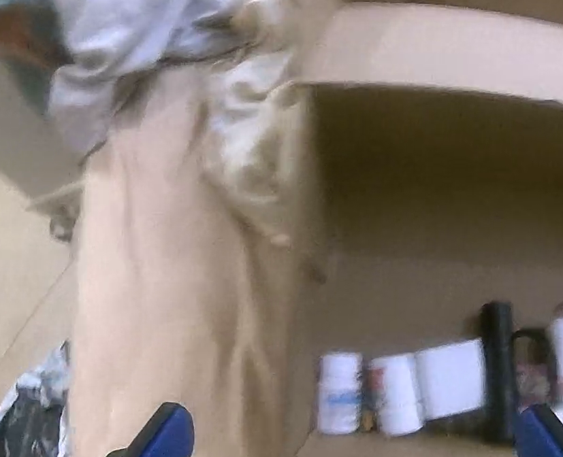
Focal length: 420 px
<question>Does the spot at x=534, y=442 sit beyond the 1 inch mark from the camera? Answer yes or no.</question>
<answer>Yes.</answer>
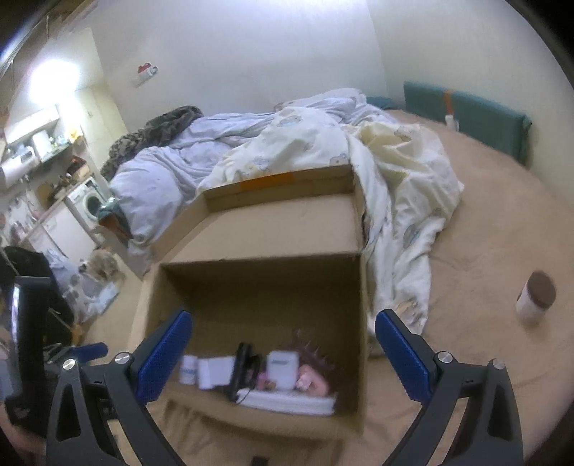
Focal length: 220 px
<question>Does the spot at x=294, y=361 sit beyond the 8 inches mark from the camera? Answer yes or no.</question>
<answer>Yes.</answer>
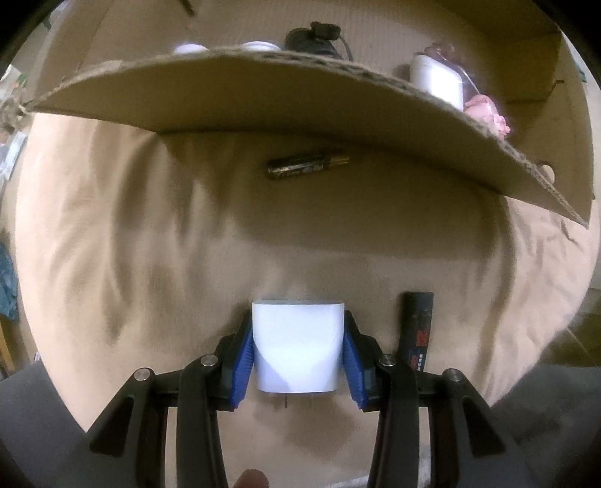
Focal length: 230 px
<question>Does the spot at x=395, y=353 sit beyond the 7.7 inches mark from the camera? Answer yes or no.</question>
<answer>No.</answer>
